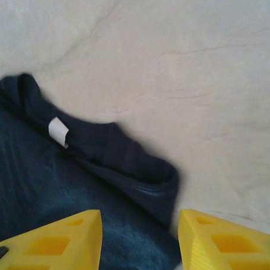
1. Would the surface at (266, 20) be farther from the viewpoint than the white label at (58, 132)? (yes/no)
No
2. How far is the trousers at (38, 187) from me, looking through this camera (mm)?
Approximately 237 millimetres
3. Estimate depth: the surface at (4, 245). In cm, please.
Approximately 6.5 centimetres
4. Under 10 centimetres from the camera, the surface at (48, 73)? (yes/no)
No
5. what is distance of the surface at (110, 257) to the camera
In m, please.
Approximately 0.199 metres
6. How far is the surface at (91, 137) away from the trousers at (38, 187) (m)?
Approximately 0.084 metres
